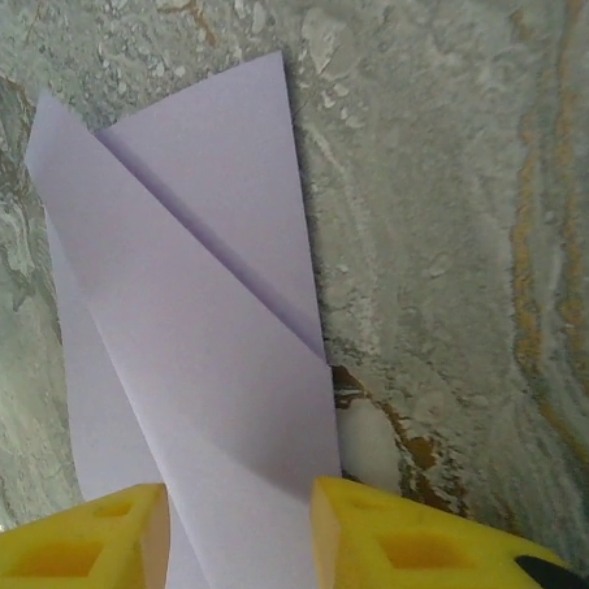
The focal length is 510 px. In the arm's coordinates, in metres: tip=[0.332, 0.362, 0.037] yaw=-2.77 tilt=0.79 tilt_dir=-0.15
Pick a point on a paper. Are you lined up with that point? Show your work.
Paper: pixel (200, 386)
Going straight down, the gripper lands at: (287, 479)
Error right in the picture ≈ -0.023 m
Error up in the picture ≈ 0.018 m
Picture right, in the arm's axes = (cos(yaw), sin(yaw)) = (cos(-2.77), sin(-2.77)) = (-0.932, -0.363)
Picture up, in the arm's axes = (-sin(yaw), cos(yaw)) = (0.363, -0.932)
Move = error right × picture right + error up × picture up = -0.023 × (-0.932, -0.363) + 0.018 × (0.363, -0.932) = (0.028, -0.008) m
Target = tip + move = (0.332, 0.362) + (0.028, -0.008) = (0.360, 0.354) m
Length of the move = √(0.028² + (-0.008)²) = 0.029 m
Lined up (within 0.02 m)? 0.029 ≥ 0.02, so no
